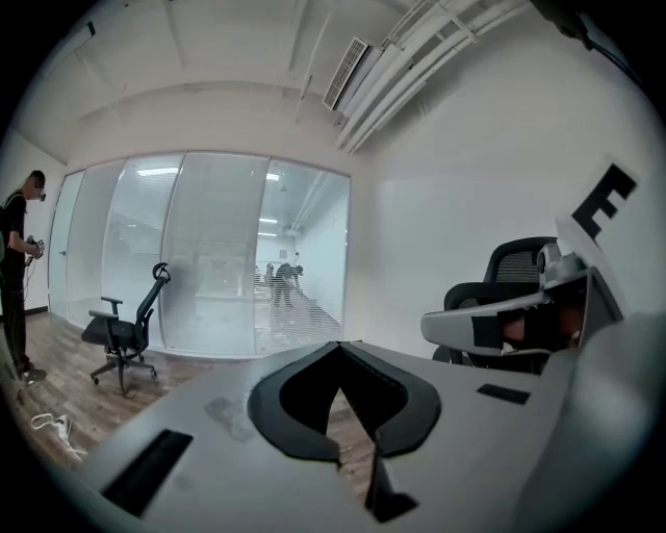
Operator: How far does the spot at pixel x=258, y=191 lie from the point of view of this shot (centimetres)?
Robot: 159.9
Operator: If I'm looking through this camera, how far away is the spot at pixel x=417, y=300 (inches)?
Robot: 51.8
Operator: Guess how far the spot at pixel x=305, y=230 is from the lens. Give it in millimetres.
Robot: 1805
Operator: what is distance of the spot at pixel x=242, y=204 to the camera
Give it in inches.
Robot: 60.6
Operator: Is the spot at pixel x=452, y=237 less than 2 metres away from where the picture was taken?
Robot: Yes.
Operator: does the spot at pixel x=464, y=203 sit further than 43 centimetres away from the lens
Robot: Yes.
